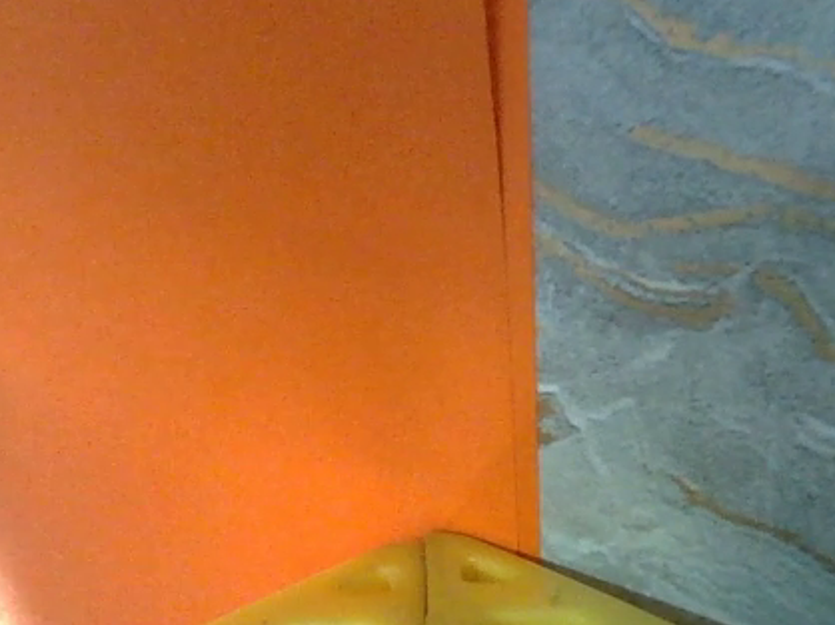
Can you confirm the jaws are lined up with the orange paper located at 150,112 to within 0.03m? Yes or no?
no
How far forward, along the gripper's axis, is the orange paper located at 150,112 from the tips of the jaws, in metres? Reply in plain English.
It's 0.013m.
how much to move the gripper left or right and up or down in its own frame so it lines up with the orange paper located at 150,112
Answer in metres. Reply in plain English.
Shift 0.029m to the left and 0.053m up.
